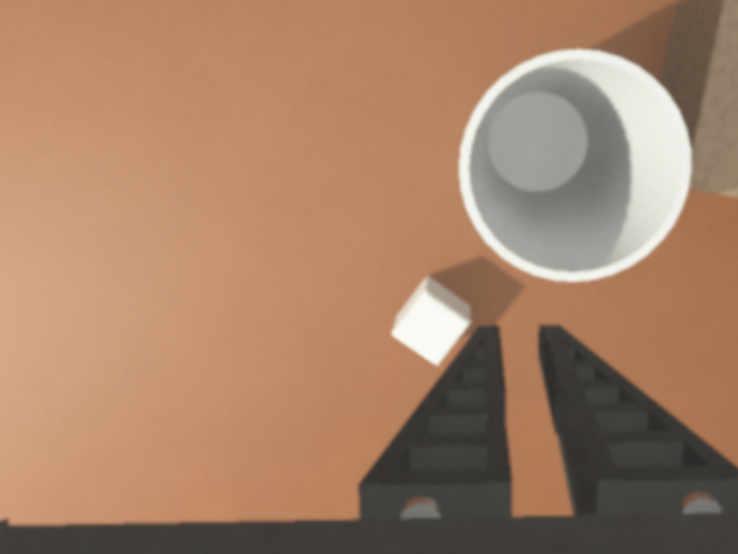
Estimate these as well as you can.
[request] Quick one: the surface at <13, 449> or the block @ <431, 320>, which is farther out from the camera?
[reply] surface at <13, 449>
[request] Depth to the surface at <108, 455>, please. Use millimeters. Number only.
[reply] 399
[request] Say how far the surface at <108, 455> is from the block @ <431, 320>. Use millimeters. Number only.
[reply] 197
